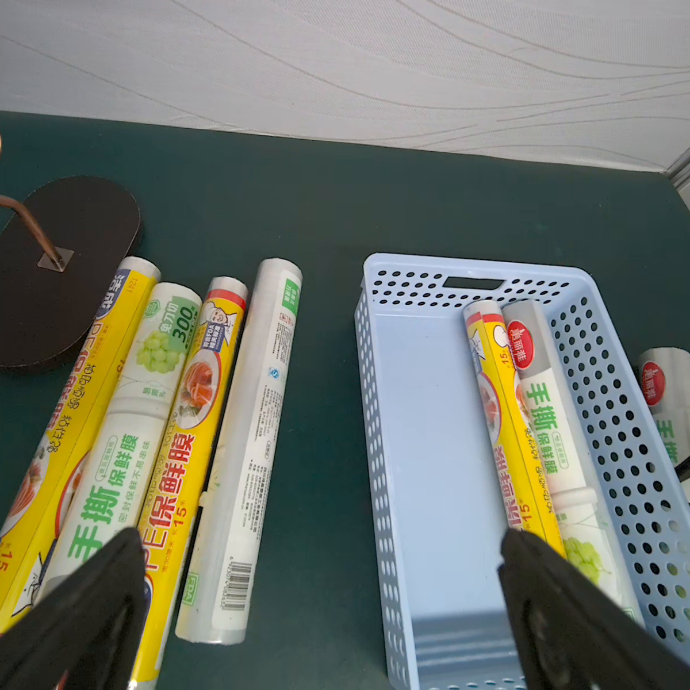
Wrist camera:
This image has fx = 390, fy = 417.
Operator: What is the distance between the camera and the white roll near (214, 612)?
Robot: 0.261 m
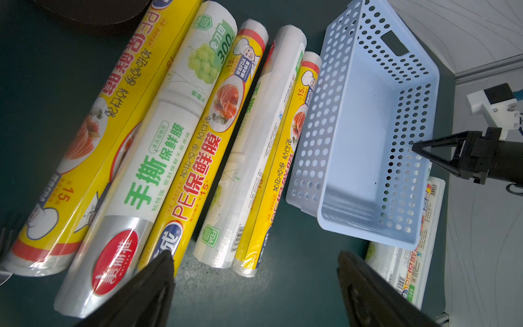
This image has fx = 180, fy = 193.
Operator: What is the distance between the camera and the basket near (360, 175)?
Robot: 0.379 m
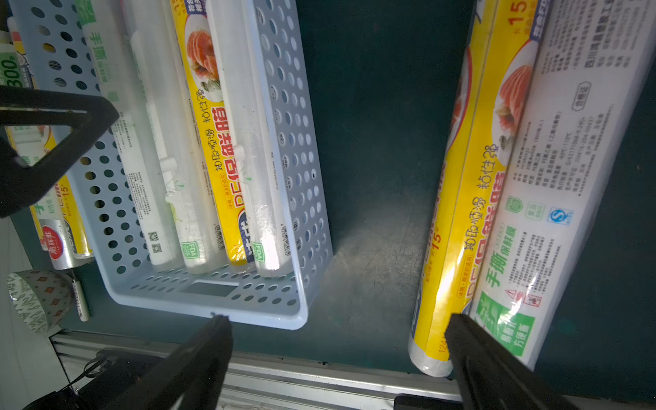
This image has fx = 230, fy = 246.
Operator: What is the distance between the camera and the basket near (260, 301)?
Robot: 0.197 m
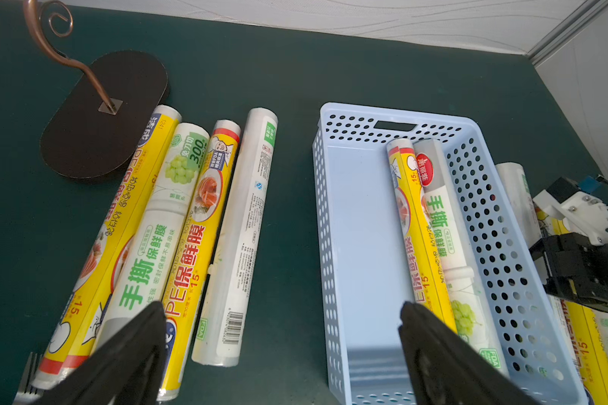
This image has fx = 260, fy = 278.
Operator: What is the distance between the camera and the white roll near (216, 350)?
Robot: 0.252 m
